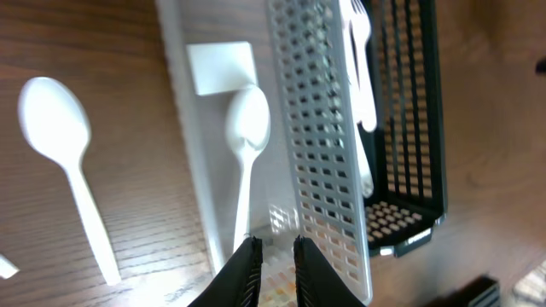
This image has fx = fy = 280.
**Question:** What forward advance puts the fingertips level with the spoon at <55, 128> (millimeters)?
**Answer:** 123 millimeters

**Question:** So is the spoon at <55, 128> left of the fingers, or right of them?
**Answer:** left

